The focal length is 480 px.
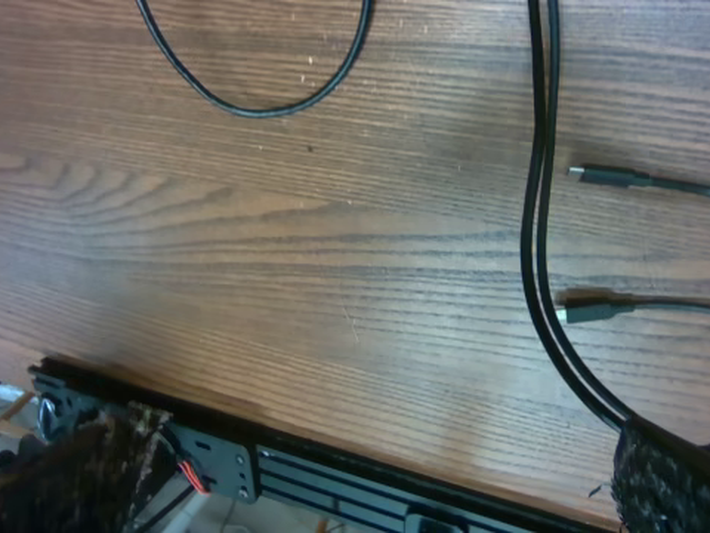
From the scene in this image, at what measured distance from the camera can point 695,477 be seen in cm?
7.0

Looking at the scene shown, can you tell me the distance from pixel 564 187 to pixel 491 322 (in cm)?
9.0

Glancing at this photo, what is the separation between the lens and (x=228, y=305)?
1.185 feet

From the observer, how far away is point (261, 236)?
323mm

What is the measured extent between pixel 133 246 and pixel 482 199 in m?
0.265

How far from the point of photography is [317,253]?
0.311 meters

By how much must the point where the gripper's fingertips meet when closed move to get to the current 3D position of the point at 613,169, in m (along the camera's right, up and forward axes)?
(0.117, 0.081, 0.125)

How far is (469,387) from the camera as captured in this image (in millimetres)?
309

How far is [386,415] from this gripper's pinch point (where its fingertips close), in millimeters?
264

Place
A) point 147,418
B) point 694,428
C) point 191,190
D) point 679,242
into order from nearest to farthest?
point 679,242 → point 694,428 → point 191,190 → point 147,418

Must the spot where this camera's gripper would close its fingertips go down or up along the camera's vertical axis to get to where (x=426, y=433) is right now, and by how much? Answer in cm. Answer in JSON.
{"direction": "down", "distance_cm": 8.5}

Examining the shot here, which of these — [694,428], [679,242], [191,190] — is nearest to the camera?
[679,242]

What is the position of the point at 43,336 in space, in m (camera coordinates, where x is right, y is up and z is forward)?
(-0.297, -0.067, 0.475)

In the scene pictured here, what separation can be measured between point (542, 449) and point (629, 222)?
0.163 metres

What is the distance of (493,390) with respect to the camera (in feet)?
0.994

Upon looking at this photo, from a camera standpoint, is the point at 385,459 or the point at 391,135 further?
the point at 385,459

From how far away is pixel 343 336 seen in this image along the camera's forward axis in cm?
33.1

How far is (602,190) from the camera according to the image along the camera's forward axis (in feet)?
0.749

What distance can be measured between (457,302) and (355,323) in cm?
7.3

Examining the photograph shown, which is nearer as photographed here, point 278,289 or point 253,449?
point 278,289

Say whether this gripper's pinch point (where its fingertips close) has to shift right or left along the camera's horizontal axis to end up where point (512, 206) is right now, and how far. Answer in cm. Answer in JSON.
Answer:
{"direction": "right", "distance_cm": 7.8}

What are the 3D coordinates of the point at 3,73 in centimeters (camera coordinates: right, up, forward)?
(-24.6, 13.6, 35.0)

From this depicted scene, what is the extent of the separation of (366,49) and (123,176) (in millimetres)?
203

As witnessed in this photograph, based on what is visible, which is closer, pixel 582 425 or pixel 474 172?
pixel 474 172

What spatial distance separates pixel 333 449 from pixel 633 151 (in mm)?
299

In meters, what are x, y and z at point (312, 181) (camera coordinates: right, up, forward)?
(-0.025, 0.051, 0.290)

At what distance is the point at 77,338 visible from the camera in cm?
45.4
